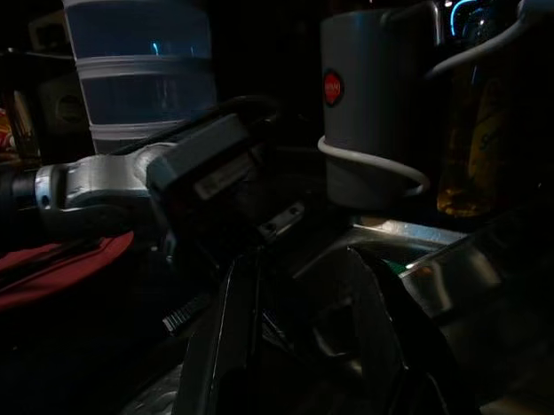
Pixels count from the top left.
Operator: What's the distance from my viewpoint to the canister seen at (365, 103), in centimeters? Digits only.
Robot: 41.7
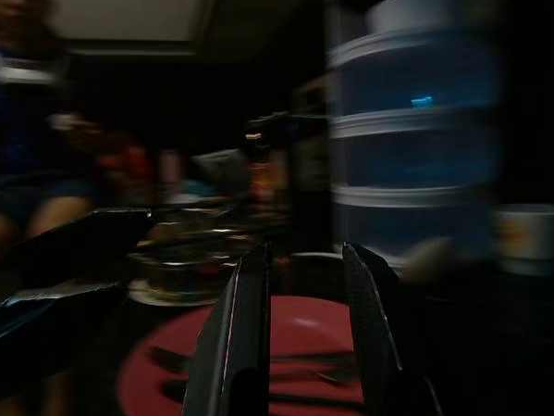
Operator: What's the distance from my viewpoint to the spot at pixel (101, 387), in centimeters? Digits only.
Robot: 29.6
